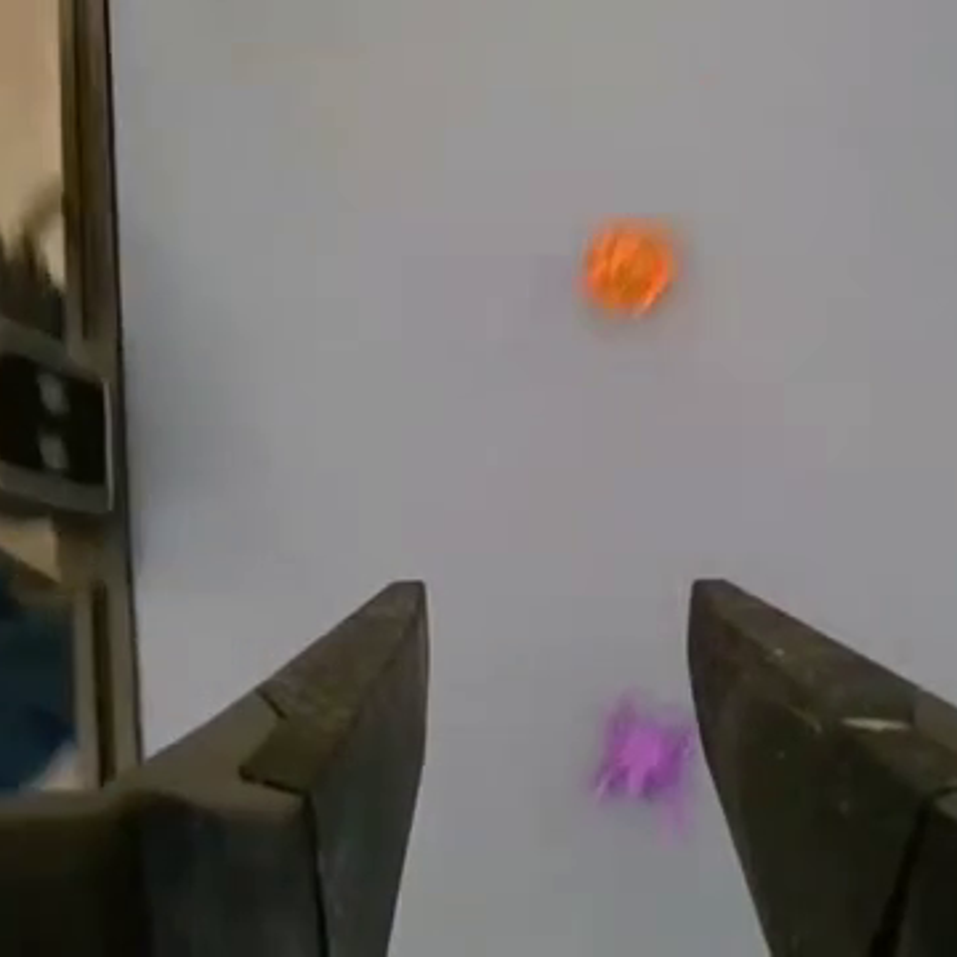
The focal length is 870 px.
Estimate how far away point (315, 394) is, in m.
0.257
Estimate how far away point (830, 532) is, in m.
0.209
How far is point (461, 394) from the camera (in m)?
0.243
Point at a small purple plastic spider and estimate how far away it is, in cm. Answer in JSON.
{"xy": [649, 743], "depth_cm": 20.8}
